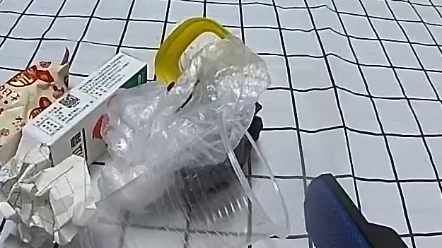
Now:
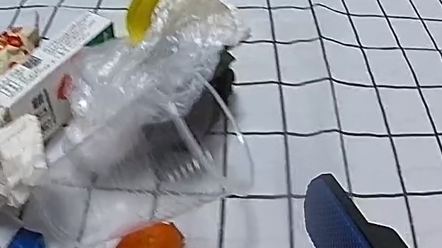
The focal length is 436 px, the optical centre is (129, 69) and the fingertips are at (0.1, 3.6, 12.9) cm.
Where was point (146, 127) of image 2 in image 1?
[184, 170]
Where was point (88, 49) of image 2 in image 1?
[125, 90]
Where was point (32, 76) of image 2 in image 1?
[72, 115]
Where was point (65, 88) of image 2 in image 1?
[101, 128]
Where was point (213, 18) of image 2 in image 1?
[249, 69]
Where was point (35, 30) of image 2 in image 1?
[65, 65]
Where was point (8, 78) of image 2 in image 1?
[47, 115]
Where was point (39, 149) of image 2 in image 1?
[89, 191]
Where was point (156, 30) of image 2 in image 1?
[190, 76]
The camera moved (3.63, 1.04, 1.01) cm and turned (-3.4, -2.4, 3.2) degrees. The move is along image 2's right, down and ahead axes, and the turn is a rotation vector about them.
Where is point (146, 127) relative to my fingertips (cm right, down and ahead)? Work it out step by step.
Match in image 1: (184, 170)
Lens distortion: small
Without the rotation = (184, 170) rotated by (3.4, 2.4, -3.2) degrees = (207, 140)
Disparity in x = 207 - 146 = 61 px
Pixels from centre = 207 - 129 = 78 px
Depth = (focal length * move right - pixels from centre * move ahead) / disparity = (436 * 3.63 - 78 * 1.01) / 61 = (1582.68 - 78.78) / 61 = 1503.9 / 61 = 24.7 cm
Right of the camera = (x - centre x) * depth / focal length = (146 - 129) * 24.7 / 436 = 1.0 cm
Down from the camera = (y - centre y) * depth / focal length = (127 - 69) * 24.7 / 436 = 3.3 cm
From the fingertips = (right, down, depth) - fingertips = (1.0, 3.3, 24.7) - (0.1, 3.6, 12.9) = (0.9, -0.3, 11.8) cm
Between the fingers? no
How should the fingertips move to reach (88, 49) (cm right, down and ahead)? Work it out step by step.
Match in image 1: (125, 90)
Lens distortion: small
Without the rotation = (125, 90) rotated by (3.4, 2.4, -3.2) degrees = (144, 64)
Disparity in x = 144 - 88 = 56 px
Pixels from centre = 144 - 129 = 15 px
Depth = (focal length * move right - pixels from centre * move ahead) / disparity = (436 * 3.63 - 15 * 1.01) / 56 = (1582.68 - 15.15) / 56 = 1567.53 / 56 = 28.0 cm
Right of the camera = (x - centre x) * depth / focal length = (88 - 129) * 28.0 / 436 = -2.6 cm
Down from the camera = (y - centre y) * depth / focal length = (49 - 69) * 28.0 / 436 = -1.3 cm
From the fingertips = (right, down, depth) - fingertips = (-2.6, -1.3, 28.0) - (0.1, 3.6, 12.9) = (-2.7, -4.9, 15.1) cm
Between the fingers? no
